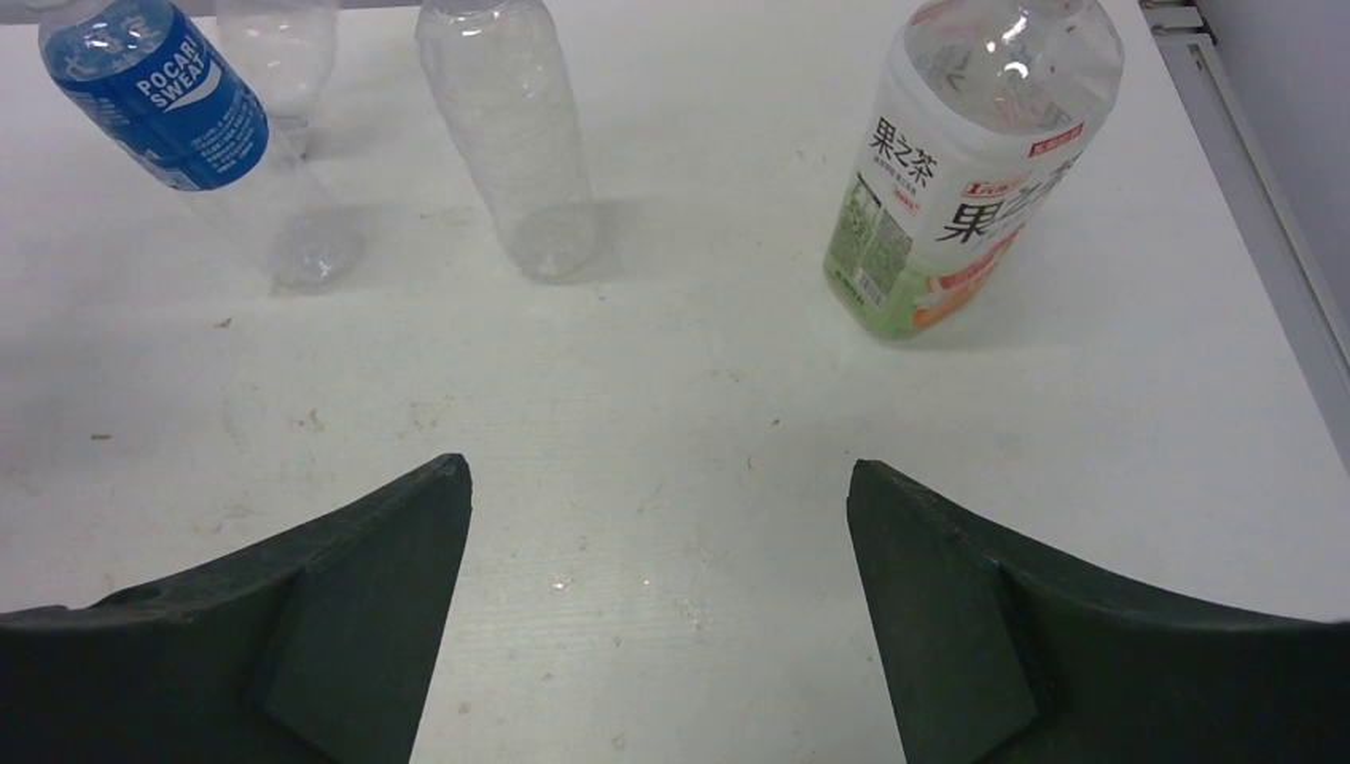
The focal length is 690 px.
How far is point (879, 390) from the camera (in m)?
0.40
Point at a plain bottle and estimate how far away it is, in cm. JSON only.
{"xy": [489, 48], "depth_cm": 29.3}
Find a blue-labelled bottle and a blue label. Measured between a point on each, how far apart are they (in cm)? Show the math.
Blue-labelled bottle: at (147, 78), depth ≈ 29.6 cm
Blue label: at (175, 107), depth ≈ 30.9 cm
Offset in the image plane ≈ 0.8 cm
Depth offset = 30.9 - 29.6 = 1.3 cm
Distance = √(offset in the image plane² + depth offset²) = √(0.8² + 1.3²) = 1.5 cm
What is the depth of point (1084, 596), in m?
0.07
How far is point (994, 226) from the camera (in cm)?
30.7
